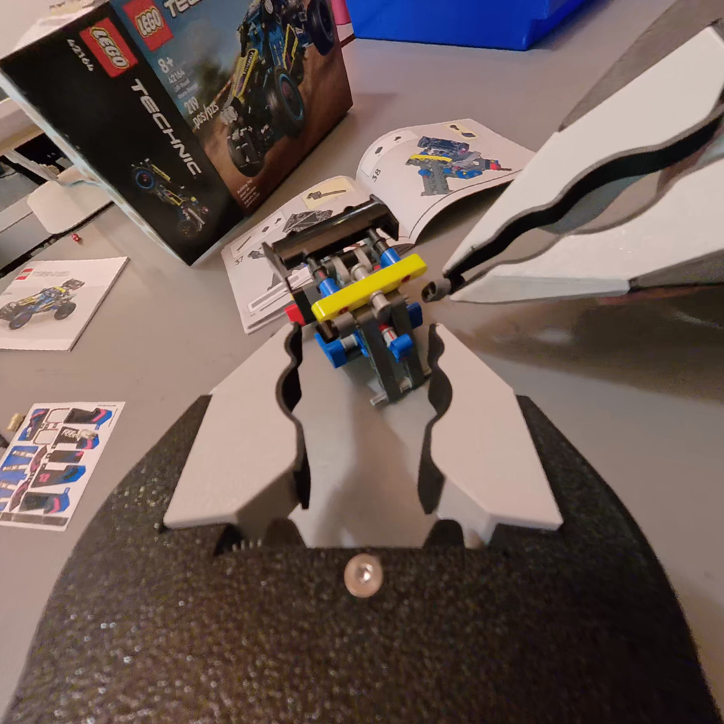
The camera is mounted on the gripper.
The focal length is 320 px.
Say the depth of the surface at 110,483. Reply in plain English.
19.3 centimetres, roughly.

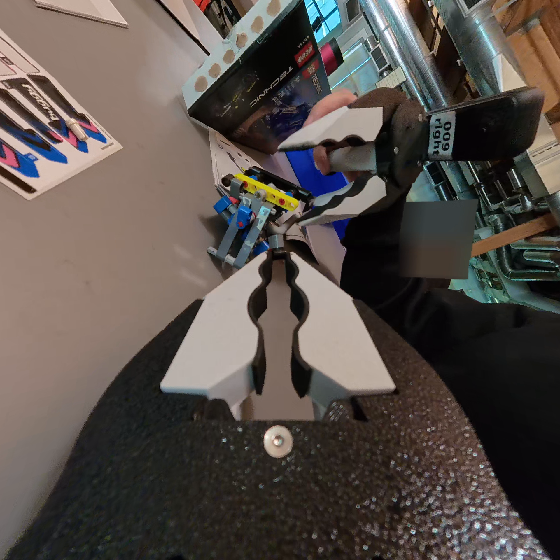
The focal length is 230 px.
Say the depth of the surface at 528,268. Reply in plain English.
383.5 centimetres, roughly.

